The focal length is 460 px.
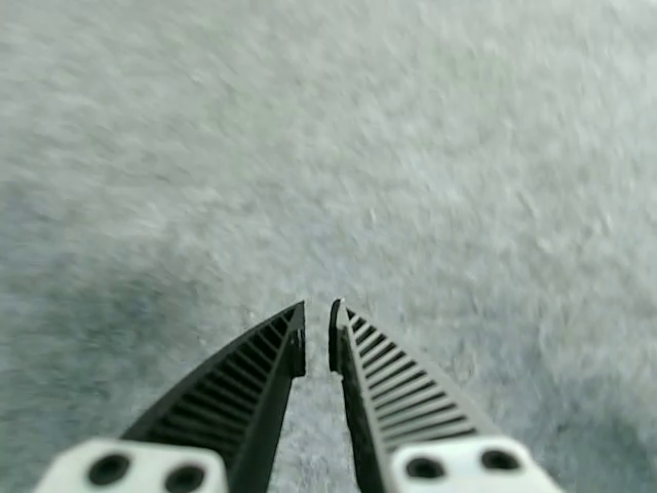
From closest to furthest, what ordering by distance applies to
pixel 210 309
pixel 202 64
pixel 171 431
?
pixel 171 431, pixel 210 309, pixel 202 64

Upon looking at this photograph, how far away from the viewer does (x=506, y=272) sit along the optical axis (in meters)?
0.24

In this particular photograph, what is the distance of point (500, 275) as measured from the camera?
0.796 ft

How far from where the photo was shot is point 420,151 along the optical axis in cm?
27.5

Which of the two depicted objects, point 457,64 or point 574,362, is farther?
point 457,64

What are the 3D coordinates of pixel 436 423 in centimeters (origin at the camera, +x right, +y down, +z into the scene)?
(1.9, 3.1, 8.2)

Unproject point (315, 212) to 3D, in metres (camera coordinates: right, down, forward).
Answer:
(-0.007, -0.019, 0.250)

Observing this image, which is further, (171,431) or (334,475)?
(334,475)

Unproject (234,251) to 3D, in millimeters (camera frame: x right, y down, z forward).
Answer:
(-48, 2, 236)

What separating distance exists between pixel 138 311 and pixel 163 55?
16.7 cm

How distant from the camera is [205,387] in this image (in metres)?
0.09

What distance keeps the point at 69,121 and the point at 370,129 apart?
172 millimetres

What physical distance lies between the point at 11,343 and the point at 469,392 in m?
0.21

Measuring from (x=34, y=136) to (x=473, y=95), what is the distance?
262 mm

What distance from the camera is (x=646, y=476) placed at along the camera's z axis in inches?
8.06

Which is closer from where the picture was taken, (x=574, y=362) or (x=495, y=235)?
(x=574, y=362)

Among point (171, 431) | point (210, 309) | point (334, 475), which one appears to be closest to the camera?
point (171, 431)

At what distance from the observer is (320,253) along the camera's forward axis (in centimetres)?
23.9

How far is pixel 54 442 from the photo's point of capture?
0.632 ft

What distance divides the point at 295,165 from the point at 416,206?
2.83 inches

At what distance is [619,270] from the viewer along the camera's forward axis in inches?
9.82

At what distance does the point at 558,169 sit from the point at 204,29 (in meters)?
0.24

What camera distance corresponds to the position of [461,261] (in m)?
0.24
